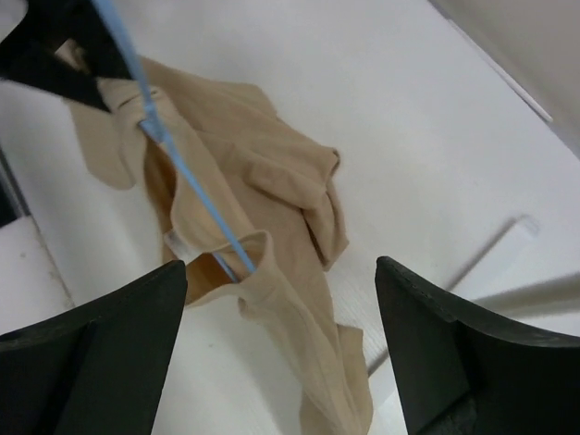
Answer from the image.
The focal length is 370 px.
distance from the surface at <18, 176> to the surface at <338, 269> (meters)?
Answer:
0.447 meters.
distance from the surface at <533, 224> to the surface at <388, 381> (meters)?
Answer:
0.282 meters.
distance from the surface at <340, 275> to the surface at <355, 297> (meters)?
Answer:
0.033 meters.
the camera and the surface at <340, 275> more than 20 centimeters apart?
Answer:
Yes.
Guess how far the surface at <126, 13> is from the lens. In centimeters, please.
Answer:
58.6 centimeters.
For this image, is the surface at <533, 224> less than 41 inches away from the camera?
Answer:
Yes.
